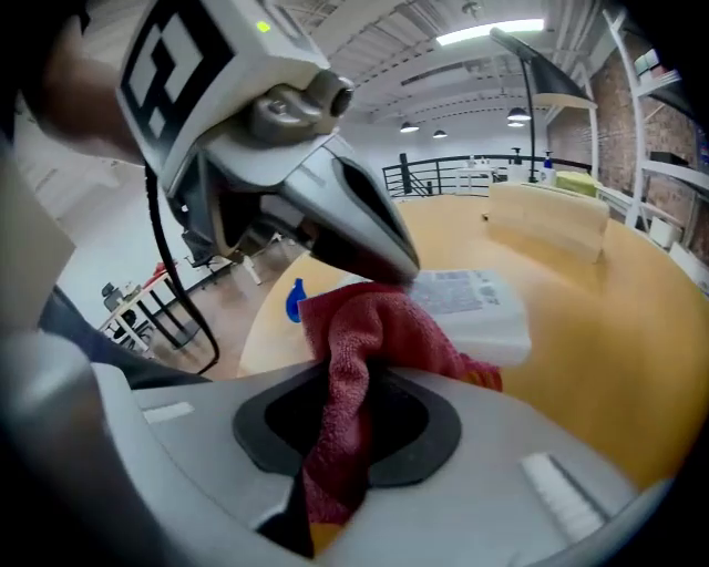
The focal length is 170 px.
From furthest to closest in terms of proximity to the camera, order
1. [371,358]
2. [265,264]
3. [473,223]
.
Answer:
[265,264], [473,223], [371,358]

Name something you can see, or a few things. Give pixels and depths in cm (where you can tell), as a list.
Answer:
- red cloth [365,331]: 9.8 cm
- blue pump [294,301]
- dispenser [475,301]: 15.2 cm

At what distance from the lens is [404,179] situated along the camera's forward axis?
366.3cm

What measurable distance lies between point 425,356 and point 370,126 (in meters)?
5.740

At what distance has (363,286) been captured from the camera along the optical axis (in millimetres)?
95

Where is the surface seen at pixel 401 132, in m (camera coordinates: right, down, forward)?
(1.439, -4.196, 3.803)

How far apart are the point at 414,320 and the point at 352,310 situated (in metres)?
0.039

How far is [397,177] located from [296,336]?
462.7 centimetres

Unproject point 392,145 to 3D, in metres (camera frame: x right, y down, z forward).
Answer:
(1.203, -3.873, 4.065)

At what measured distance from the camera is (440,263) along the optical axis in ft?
0.753

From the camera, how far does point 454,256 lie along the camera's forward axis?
233 millimetres

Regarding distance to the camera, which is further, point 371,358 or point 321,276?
point 321,276

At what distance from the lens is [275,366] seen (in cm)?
15.2

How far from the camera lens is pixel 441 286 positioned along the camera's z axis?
0.188m

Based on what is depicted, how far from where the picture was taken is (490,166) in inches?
67.35

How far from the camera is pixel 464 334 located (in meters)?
0.123

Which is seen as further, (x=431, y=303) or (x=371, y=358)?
(x=431, y=303)

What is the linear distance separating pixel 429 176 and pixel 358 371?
14.077ft
